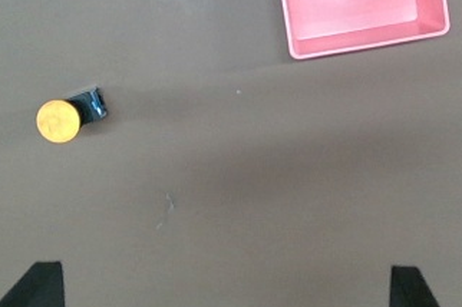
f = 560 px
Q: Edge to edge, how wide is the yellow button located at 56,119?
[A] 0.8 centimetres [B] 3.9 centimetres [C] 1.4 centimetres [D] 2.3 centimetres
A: [B]
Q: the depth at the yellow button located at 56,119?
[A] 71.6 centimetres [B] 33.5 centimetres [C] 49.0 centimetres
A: [C]
